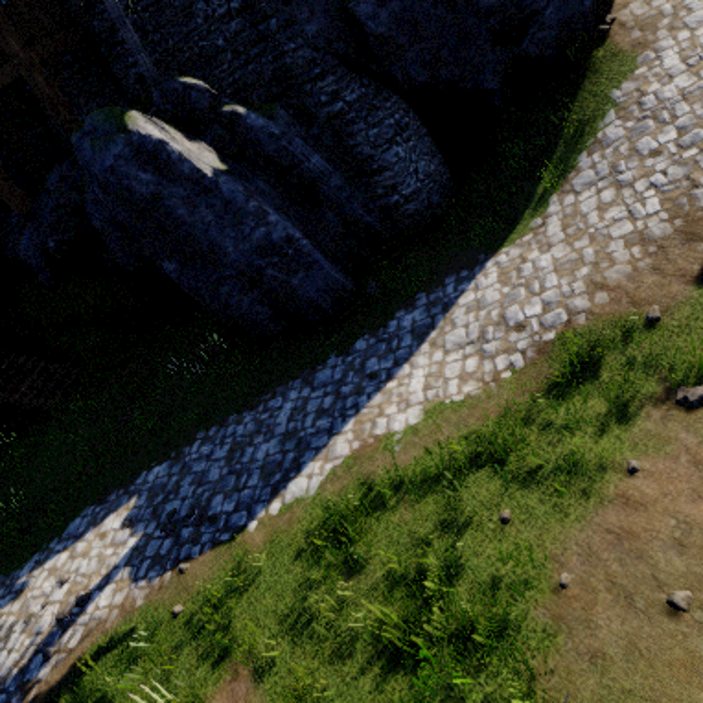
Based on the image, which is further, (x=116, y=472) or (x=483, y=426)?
(x=116, y=472)

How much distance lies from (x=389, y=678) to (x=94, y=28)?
15724 millimetres

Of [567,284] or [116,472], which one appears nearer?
[567,284]

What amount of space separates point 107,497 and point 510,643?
28.9 feet

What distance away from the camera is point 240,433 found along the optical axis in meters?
11.9

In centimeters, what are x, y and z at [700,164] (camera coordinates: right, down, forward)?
(558, -308, 1023)

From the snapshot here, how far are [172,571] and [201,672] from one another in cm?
205

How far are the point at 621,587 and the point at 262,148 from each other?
417 inches

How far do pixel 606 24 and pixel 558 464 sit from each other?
1032cm

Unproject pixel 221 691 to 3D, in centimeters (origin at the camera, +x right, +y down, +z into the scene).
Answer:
(-175, 443, 784)

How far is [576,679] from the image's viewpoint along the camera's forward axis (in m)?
6.36

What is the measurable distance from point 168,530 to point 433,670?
18.5ft

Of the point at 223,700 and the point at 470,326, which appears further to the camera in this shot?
the point at 470,326

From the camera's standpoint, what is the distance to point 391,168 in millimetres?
14202

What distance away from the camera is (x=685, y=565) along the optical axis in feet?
22.1

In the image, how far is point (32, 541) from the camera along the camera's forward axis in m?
12.3

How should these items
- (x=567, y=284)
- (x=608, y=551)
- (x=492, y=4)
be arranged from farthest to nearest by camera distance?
(x=492, y=4) > (x=567, y=284) > (x=608, y=551)

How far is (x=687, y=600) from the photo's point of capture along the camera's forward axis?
646 centimetres

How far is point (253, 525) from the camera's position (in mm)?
9821

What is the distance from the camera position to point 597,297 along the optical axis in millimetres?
9780

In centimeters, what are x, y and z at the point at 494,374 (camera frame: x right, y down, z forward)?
(224, 34, 997)

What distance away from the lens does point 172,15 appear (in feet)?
45.0

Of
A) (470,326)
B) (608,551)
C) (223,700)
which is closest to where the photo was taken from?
(608,551)
